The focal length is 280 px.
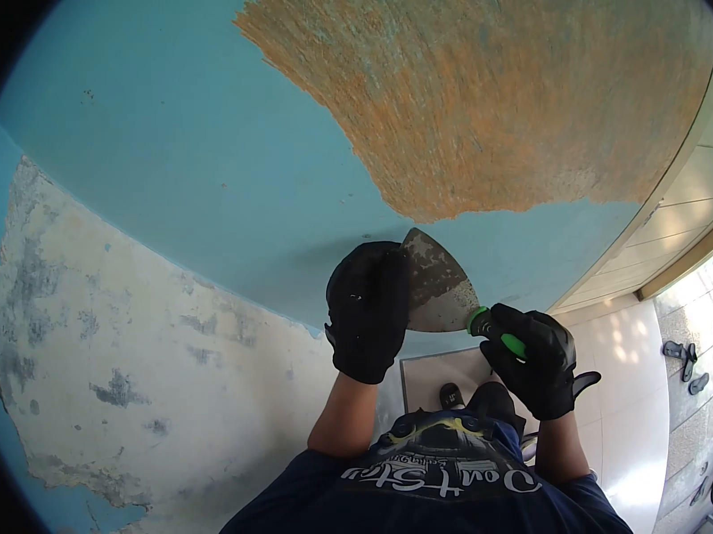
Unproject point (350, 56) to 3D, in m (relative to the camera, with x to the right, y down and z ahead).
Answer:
(-0.006, -0.111, 0.113)

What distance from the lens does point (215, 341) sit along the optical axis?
1.092 ft

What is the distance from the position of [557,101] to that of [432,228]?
0.20m

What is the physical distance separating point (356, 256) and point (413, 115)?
14.2 centimetres

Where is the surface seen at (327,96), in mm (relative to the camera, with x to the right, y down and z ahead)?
(-19, -99, 136)

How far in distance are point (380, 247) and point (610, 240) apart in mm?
382

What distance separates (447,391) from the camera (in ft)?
4.06

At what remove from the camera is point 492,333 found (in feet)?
0.82

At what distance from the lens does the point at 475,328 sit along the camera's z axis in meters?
0.25

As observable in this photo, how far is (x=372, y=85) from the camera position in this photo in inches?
5.17

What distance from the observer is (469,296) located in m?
0.25

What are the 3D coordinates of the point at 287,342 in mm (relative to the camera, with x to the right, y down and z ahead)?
(-133, 142, 496)

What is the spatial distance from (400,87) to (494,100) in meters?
0.06

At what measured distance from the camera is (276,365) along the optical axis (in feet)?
1.47

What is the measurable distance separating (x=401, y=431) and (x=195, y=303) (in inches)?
15.90

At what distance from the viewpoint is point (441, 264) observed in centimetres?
25.4

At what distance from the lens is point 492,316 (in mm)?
248
